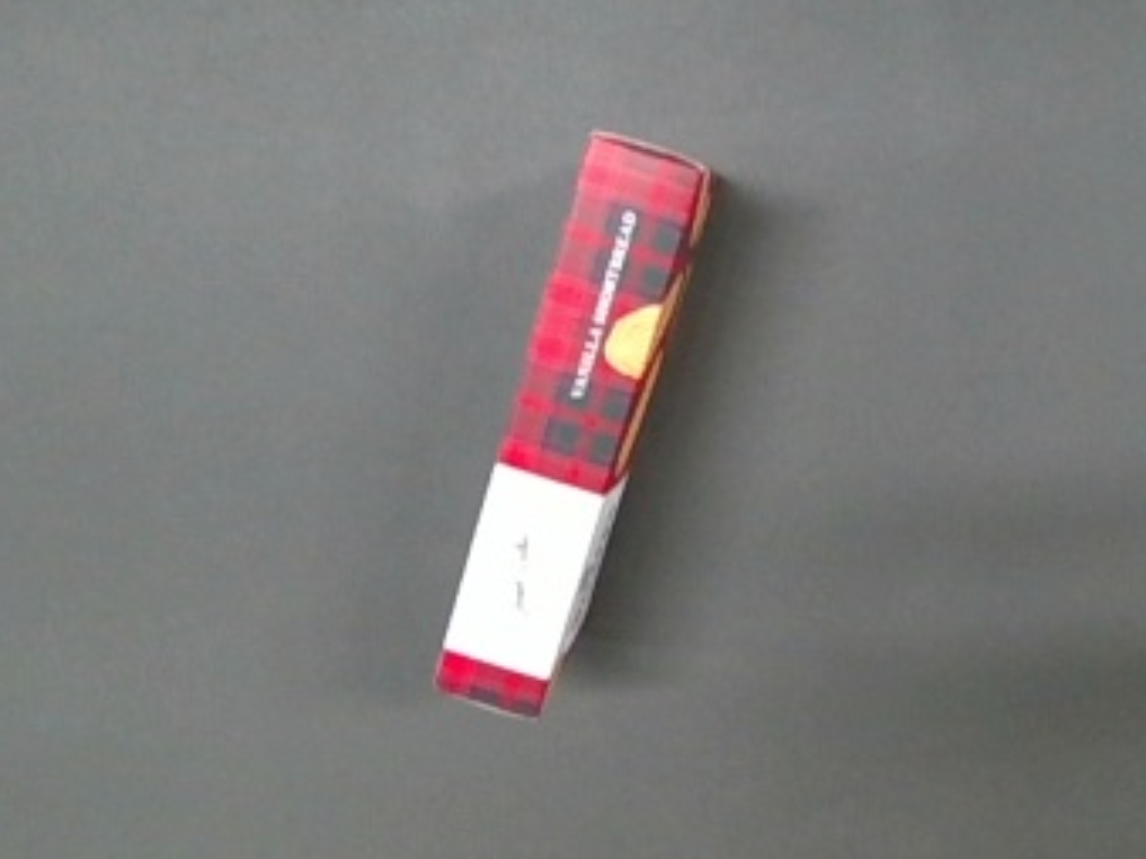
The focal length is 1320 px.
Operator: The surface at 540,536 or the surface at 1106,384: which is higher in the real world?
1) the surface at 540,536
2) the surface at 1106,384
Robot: 1) the surface at 540,536
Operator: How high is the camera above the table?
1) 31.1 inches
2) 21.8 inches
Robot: 2) 21.8 inches
